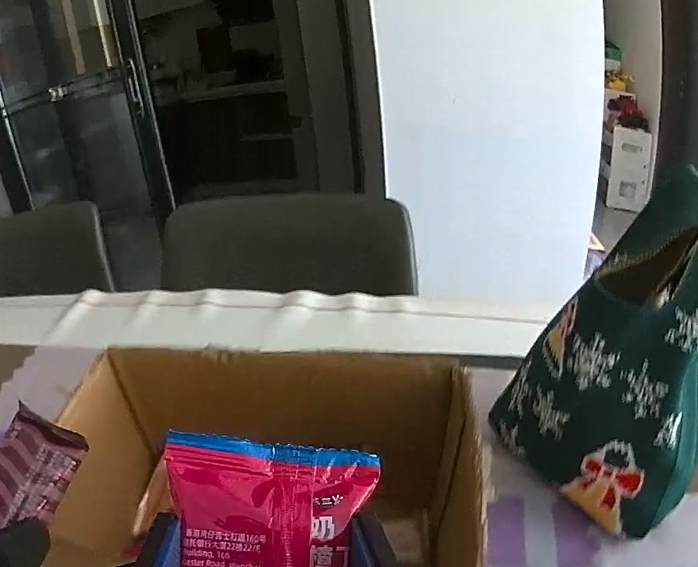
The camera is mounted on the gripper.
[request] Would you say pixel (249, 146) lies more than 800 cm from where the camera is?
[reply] no
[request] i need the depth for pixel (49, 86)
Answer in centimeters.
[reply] 144.0 cm
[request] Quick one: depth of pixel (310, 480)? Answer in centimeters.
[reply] 11.0 cm
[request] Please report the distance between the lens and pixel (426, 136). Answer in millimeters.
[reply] 1261 mm
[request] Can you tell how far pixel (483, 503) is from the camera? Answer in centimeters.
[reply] 19.0 cm
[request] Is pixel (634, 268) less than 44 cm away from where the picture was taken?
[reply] yes
